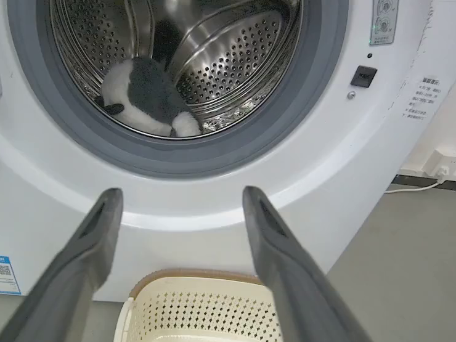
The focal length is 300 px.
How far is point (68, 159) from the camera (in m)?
0.39
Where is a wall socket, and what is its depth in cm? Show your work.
Pixel: (445, 158)
Edge pixels: (433, 177), (451, 149)
Span in the image = √((451 - 433)² + (177 - 149)²) = 33 px
Real span ≈ 10.6 cm
Distance = focal length × real span / span in the image = 300 × 10.6 / 33 = 96.4 cm
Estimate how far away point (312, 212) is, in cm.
41.9
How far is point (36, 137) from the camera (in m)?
0.37
